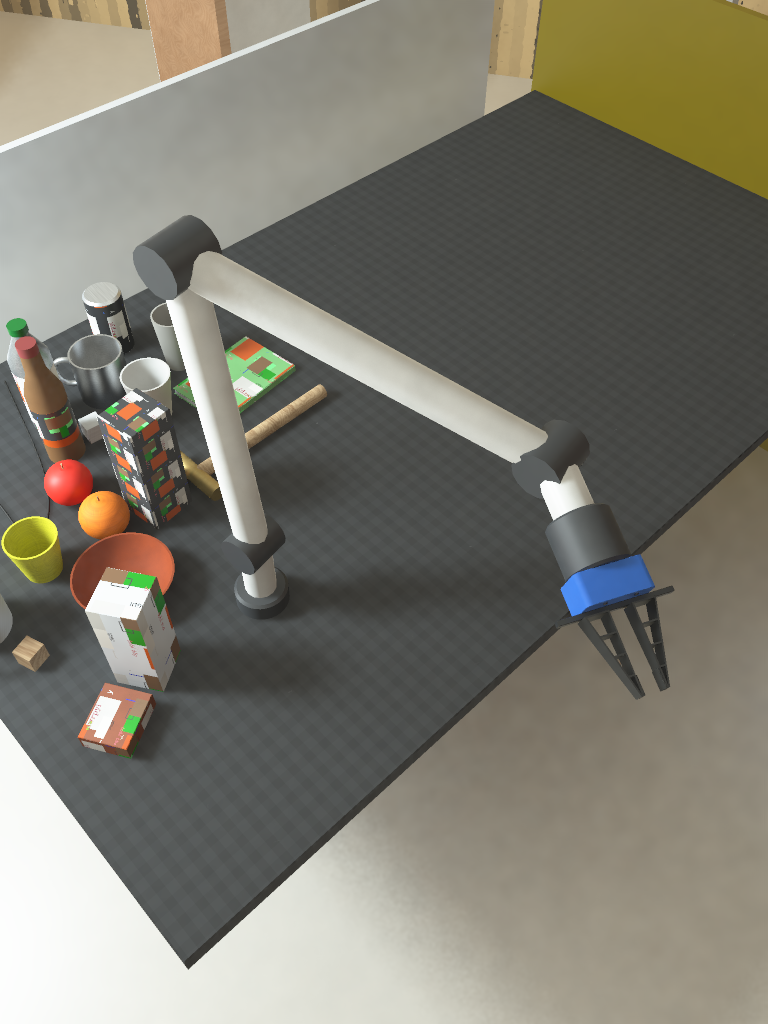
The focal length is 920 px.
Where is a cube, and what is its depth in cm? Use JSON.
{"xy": [31, 653], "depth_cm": 124.5}
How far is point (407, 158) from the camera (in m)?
2.087
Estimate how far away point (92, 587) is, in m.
1.335
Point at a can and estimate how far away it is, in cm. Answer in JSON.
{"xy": [108, 313], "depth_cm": 158.4}
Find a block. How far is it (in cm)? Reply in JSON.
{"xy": [91, 427], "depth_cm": 150.9}
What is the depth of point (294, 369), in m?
1.638
